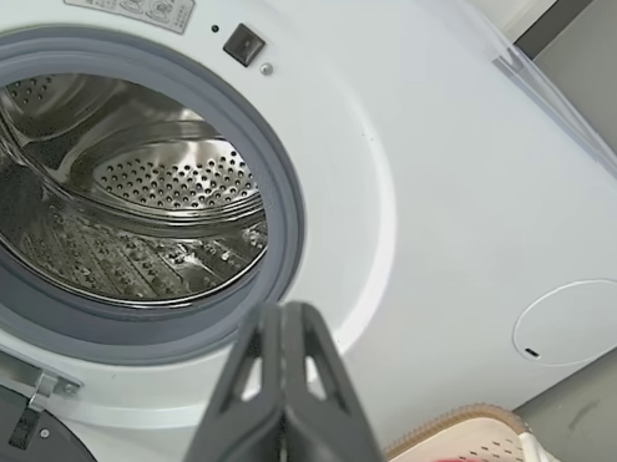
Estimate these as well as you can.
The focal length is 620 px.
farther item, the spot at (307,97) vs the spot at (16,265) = The spot at (16,265).
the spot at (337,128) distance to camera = 47.1 cm.
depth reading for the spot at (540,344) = 59.2 cm.
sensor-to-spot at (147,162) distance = 90.0 cm.
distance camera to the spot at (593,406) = 62.2 cm.
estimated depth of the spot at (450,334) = 57.8 cm.
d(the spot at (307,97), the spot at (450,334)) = 26.5 cm.
